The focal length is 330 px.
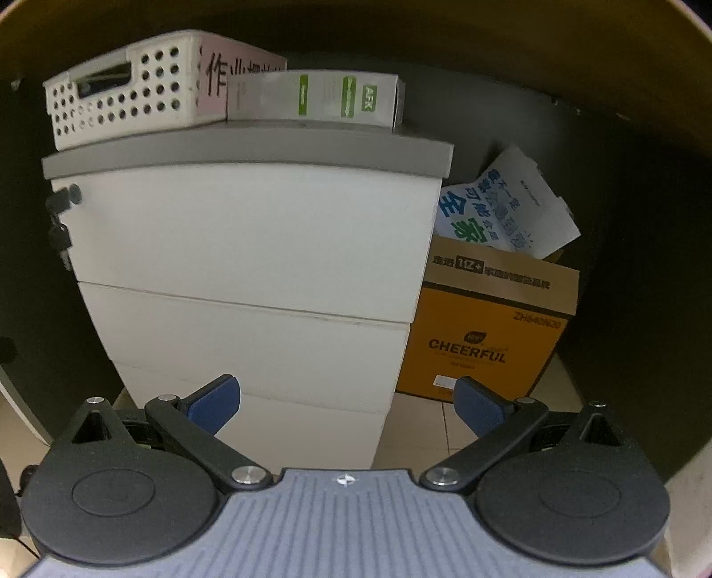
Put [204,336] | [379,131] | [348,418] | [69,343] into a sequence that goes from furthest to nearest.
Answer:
[69,343] > [348,418] > [204,336] > [379,131]

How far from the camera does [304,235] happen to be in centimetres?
25.3

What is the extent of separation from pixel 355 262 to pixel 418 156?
0.319 feet

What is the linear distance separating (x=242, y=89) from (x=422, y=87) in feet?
1.58

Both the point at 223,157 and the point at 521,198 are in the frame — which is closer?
the point at 223,157

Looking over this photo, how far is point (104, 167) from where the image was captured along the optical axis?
22.3 cm

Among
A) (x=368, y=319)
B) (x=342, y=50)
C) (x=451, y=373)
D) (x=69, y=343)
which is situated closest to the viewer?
(x=368, y=319)

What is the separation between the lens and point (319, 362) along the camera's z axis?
1.084 feet

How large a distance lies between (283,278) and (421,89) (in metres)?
0.56

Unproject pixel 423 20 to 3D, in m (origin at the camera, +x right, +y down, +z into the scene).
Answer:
(0.087, -0.308, 0.260)

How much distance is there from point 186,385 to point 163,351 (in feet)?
0.20

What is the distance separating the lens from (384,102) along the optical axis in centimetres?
23.6

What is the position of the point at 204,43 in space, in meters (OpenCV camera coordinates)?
(-0.111, -0.202, 0.184)

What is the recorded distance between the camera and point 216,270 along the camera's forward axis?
0.28 m

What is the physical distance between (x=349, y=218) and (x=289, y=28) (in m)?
0.35

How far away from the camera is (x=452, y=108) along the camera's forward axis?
23.22 inches

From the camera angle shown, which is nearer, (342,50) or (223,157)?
(223,157)

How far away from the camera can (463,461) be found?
0.203ft

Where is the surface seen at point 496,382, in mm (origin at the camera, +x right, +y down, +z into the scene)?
(338, 185, 669)

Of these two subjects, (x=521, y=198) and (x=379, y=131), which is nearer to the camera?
(x=379, y=131)

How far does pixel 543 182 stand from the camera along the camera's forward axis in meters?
0.53

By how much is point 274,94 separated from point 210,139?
82mm

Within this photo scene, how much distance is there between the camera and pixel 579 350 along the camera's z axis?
2.599 ft
